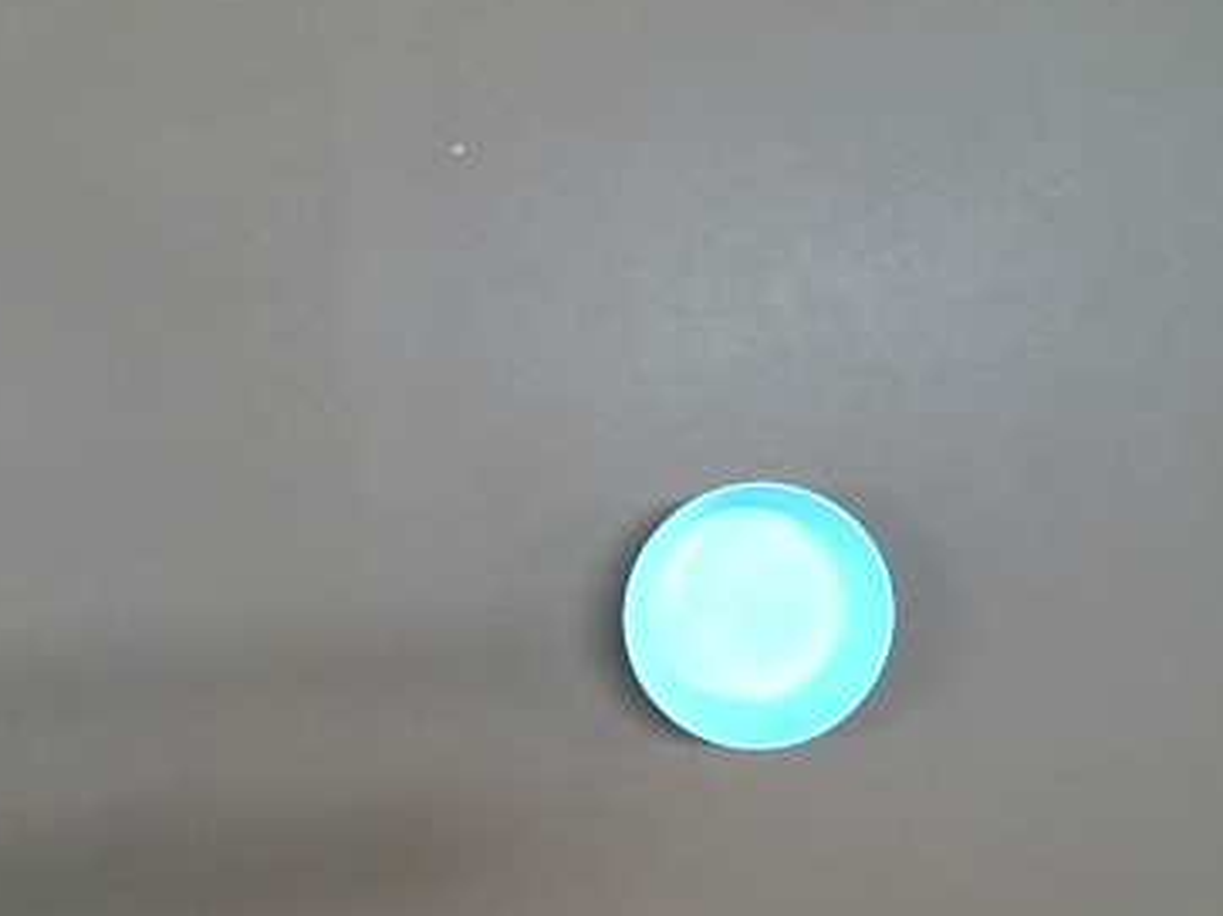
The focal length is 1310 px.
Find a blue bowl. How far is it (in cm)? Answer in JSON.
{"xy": [761, 613], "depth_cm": 61.8}
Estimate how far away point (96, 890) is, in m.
0.646
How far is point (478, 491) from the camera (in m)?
0.613
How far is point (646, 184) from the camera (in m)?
0.590
